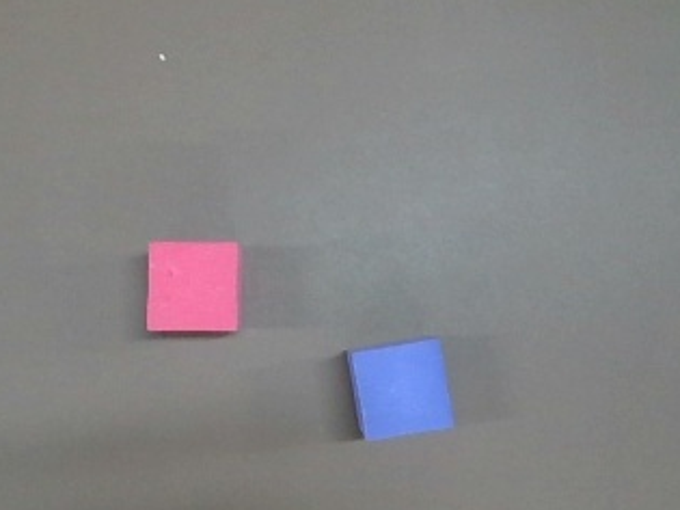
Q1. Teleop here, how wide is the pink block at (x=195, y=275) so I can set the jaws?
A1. 5.9cm

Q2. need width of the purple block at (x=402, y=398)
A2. 6.1cm

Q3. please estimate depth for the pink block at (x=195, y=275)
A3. 55.4cm

